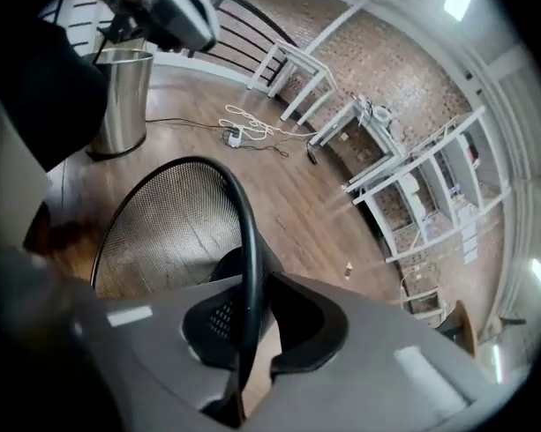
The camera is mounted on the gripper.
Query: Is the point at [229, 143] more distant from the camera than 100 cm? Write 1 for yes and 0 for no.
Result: 0
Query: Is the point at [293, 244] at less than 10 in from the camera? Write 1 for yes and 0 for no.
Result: 0
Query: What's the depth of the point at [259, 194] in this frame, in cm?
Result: 56.2 cm
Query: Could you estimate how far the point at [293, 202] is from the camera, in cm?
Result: 67.6 cm
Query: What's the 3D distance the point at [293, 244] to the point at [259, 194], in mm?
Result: 254 mm
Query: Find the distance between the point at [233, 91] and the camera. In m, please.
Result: 1.004 m
